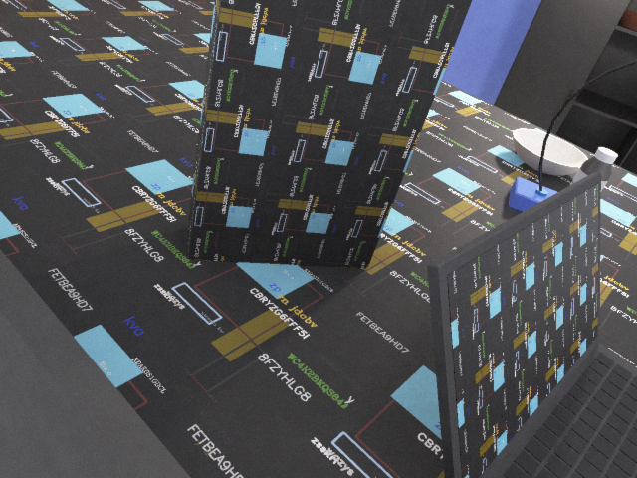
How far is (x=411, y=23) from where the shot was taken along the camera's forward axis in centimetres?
42.3

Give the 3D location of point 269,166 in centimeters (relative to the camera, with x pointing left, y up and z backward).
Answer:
(4.5, 6.6, -47.8)

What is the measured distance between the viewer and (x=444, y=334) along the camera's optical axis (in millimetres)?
329

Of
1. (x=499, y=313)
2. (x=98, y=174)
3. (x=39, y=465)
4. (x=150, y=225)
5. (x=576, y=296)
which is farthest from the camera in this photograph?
(x=98, y=174)

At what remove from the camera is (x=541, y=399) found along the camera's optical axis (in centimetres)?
45.8

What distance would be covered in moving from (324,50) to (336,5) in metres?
0.035

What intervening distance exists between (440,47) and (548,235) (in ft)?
0.601

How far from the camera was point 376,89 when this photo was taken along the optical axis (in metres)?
0.452

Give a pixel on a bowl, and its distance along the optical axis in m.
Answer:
(552,152), 1.002 m

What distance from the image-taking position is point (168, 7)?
1201 millimetres

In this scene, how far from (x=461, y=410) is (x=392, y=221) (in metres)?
0.357

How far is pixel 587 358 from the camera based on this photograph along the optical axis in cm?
53.5

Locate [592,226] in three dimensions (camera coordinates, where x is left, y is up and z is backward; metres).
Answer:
(-0.271, 0.012, -0.513)

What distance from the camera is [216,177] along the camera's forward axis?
0.474 meters

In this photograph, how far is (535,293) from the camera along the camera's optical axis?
0.427 metres

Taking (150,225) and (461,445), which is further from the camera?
(150,225)

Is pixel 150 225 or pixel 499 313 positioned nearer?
pixel 499 313

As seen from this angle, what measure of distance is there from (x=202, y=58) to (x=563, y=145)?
28.01 inches
